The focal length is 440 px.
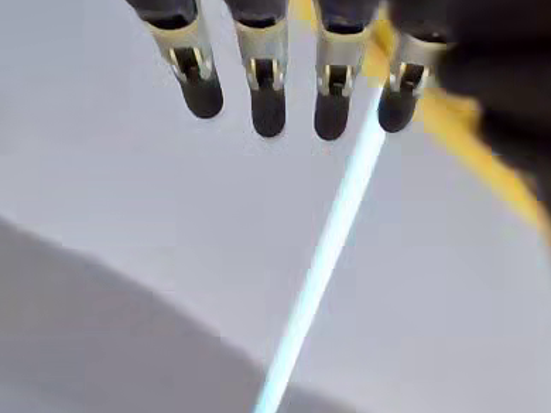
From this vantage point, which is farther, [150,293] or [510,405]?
[510,405]

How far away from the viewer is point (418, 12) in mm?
94

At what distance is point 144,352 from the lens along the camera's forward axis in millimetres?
605

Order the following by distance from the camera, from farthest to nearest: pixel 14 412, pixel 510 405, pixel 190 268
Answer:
pixel 510 405 → pixel 190 268 → pixel 14 412

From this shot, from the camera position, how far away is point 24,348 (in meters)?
0.539

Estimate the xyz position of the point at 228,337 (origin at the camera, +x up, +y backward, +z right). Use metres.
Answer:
(-0.203, -0.668, -0.074)

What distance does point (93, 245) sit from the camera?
1.996 feet

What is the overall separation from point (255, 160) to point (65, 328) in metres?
0.385

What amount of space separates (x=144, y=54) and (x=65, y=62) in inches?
4.48

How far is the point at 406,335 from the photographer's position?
0.827m

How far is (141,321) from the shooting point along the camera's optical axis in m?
0.613

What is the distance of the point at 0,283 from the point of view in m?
0.546

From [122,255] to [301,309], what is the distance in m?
0.303

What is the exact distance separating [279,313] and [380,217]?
285 millimetres

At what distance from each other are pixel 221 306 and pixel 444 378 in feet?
1.613

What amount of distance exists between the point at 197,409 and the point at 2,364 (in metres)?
0.260

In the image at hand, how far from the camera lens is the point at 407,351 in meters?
0.822

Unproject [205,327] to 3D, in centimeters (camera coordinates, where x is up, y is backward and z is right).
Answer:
(-18.4, -65.6, -10.6)

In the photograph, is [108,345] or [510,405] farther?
[510,405]

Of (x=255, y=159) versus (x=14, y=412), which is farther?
(x=255, y=159)

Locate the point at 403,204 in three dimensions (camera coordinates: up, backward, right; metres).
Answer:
(0.003, -0.888, 0.255)

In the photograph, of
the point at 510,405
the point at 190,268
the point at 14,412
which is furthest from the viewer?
the point at 510,405

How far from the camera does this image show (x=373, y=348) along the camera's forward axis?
30.99 inches
